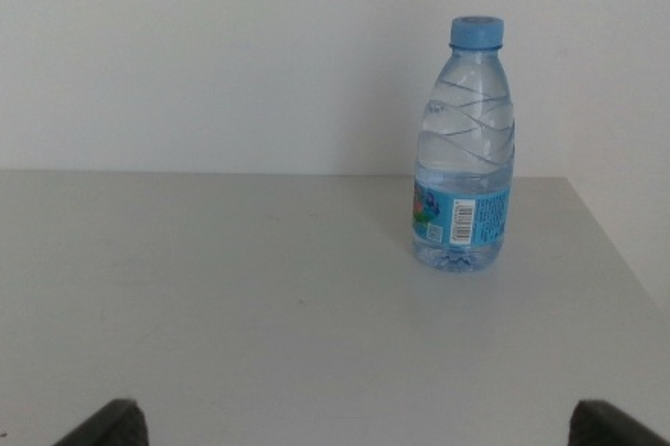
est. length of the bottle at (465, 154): 167mm
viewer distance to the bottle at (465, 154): 443mm
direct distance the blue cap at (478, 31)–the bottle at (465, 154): 75mm
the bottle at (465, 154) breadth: 62mm
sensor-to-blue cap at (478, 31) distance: 416mm
